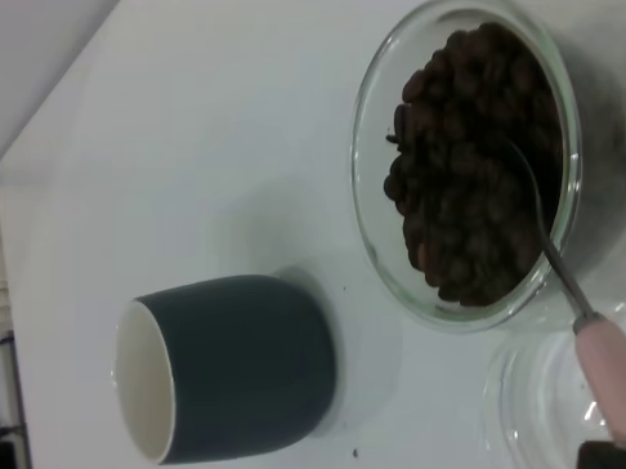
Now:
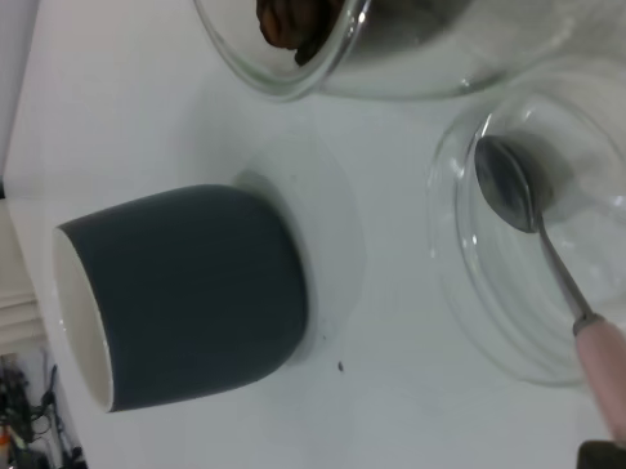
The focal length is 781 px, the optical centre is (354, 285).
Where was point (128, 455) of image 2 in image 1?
[88, 461]
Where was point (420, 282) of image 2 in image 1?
[450, 411]
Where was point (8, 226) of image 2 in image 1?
out of view
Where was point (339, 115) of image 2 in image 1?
hidden
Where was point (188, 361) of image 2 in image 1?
[235, 434]
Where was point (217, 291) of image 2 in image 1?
[269, 379]
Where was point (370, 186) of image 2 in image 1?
[419, 322]
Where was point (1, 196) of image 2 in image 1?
out of view
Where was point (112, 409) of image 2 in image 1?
[163, 461]
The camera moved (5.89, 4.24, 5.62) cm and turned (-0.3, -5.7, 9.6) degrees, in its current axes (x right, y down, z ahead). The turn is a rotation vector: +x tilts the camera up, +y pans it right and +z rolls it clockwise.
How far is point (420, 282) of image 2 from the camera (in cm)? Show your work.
Same point in image 1: (450, 411)
Lens distortion: small
Without the rotation = (450, 411) rotated by (0.3, 5.7, -9.6) degrees = (550, 384)
Shift in x = 550 − 420 = 130 px
Pixels from centre = 550 − 354 = 196 px
Depth = (focal length × move right − pixels from centre × move ahead) ÷ shift = (781 × 5.89 − 196 × 5.62) ÷ 130 = (4600.09 − 1101.52) ÷ 130 = 3498.57 ÷ 130 = 26.9 cm
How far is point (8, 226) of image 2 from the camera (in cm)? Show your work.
Same point in image 1: out of view, so can't triangulate
Estimated depth ≈ 90.4 cm
